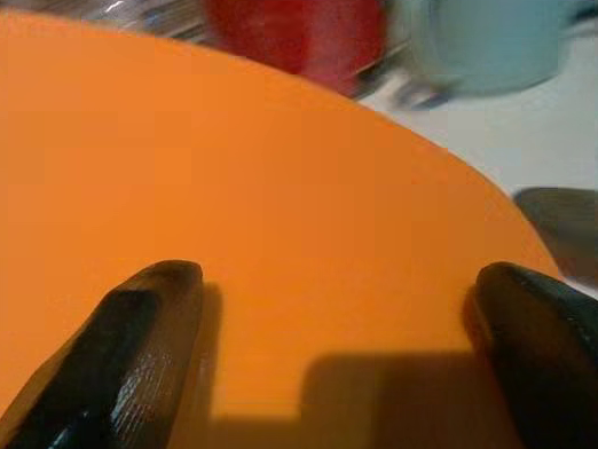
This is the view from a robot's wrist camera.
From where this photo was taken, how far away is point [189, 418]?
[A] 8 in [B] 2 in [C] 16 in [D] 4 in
D
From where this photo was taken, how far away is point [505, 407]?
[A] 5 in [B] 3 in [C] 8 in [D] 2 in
B
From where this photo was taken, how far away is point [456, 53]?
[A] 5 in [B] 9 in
B
